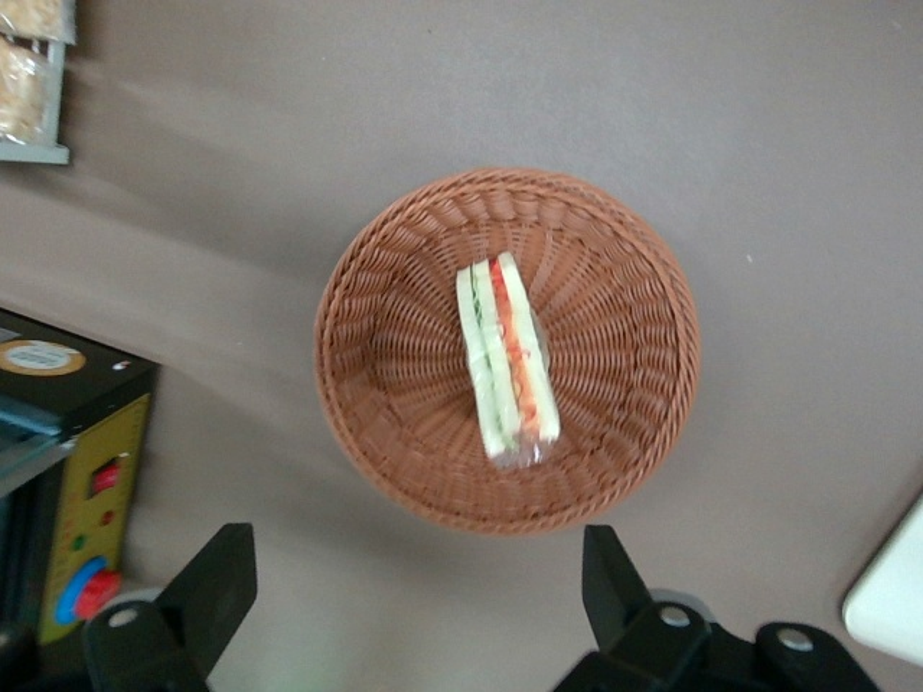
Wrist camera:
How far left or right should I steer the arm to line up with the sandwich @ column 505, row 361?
right: 4.1 centimetres

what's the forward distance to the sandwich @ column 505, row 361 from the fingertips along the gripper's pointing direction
approximately 22.6 centimetres

